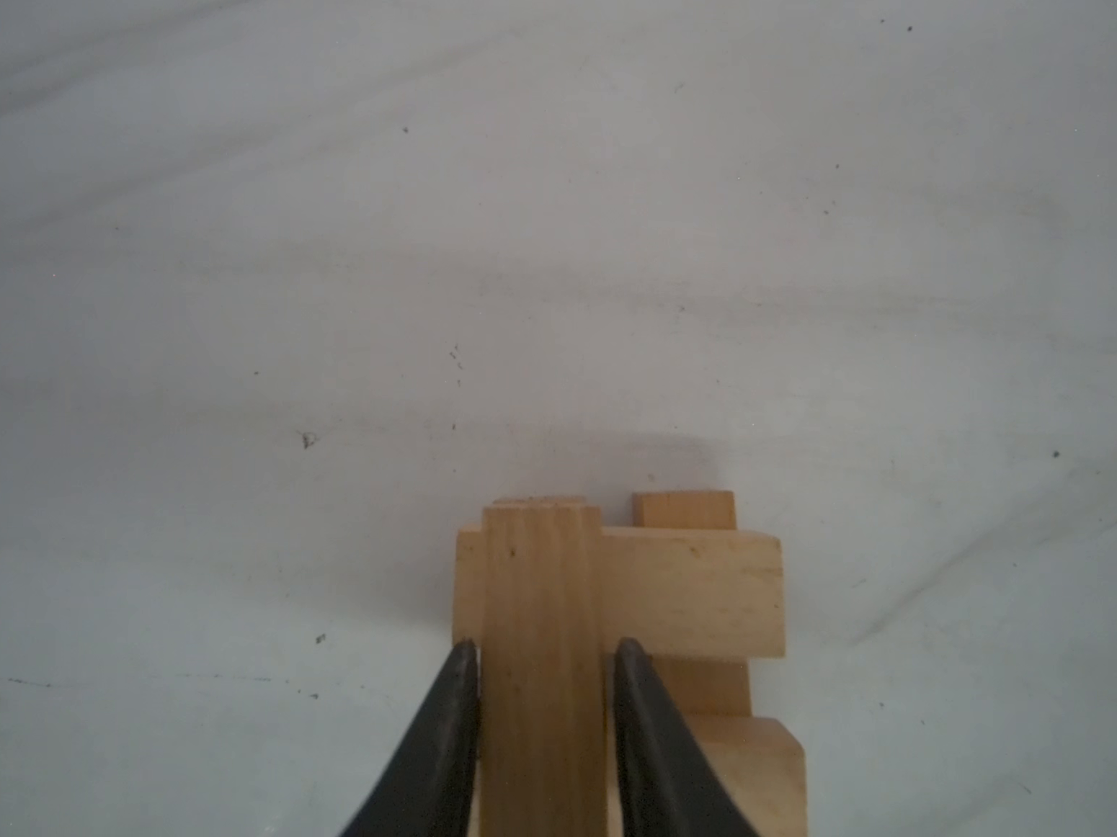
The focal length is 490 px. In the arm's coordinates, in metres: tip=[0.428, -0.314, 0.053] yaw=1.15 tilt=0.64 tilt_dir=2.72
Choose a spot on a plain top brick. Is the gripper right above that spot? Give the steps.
Plain top brick: at (541, 572)
Going straight down, the gripper lands at: (544, 672)
Gap right in the picture ≈ 0.000 m
Gap up in the picture ≈ 0.017 m
Picture right, in the arm's axes = (cos(yaw), sin(yaw)) = (cos(1.15), sin(1.15)) = (0.408, 0.913)
Picture up, in the arm's axes = (-sin(yaw), cos(yaw)) = (-0.913, 0.408)
Move = gap right * picture right + gap up * picture up = 0.000 * (0.408, 0.913) + 0.017 * (-0.913, 0.408) = (-0.016, 0.007) m
Goal = tip + move = (0.428, -0.314) + (-0.016, 0.007) = (0.412, -0.307) m
Distance to move = sqrt((-0.016)^2 + 0.007^2) = 0.017 m
Lined up (within 0.02 m)? 0.017 < 0.02, so yes
